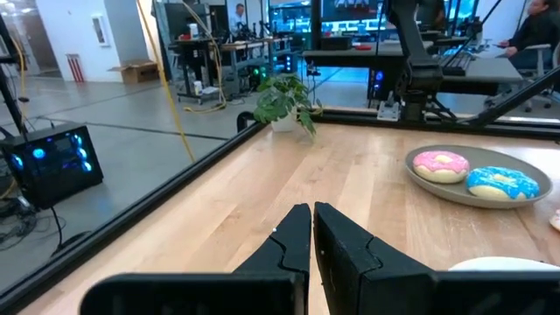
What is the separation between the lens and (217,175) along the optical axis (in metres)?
0.524

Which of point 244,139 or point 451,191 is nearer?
point 451,191

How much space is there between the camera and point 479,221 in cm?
37.1

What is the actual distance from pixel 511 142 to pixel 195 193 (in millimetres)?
656

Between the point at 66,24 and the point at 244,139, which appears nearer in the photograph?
the point at 244,139

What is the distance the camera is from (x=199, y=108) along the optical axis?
405.1 cm

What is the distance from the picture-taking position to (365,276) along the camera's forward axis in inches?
2.29

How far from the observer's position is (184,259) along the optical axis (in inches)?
13.16

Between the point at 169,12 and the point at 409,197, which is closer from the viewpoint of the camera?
the point at 409,197

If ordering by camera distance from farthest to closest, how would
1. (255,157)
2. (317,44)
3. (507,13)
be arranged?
(507,13) → (317,44) → (255,157)

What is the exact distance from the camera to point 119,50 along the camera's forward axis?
207.11 inches

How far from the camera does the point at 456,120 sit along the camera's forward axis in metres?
0.676

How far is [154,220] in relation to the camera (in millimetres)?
405

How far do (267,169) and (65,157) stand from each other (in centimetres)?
217.2

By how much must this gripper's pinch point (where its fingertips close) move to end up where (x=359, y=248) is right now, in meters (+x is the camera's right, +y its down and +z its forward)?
(0.009, 0.002, -0.041)

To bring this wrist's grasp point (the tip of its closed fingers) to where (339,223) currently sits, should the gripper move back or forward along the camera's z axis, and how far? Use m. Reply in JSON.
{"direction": "back", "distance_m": 0.025}

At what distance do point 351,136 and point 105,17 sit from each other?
19.708 ft

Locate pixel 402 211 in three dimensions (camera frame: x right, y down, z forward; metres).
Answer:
(0.169, 0.072, 0.399)

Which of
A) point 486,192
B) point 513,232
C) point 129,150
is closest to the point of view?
point 513,232

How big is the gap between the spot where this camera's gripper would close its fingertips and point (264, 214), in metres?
0.305

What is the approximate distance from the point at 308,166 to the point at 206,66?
406.3cm

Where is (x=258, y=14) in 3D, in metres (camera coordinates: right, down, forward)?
(-0.389, -2.396, 4.623)

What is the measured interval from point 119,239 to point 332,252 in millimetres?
378

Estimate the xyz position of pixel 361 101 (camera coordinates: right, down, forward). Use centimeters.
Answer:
(95.5, -71.4, 339.9)

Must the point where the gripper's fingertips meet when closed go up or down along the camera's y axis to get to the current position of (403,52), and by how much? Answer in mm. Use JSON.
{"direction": "up", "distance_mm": 286}

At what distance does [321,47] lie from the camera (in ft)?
3.968

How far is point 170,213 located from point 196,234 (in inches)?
2.97
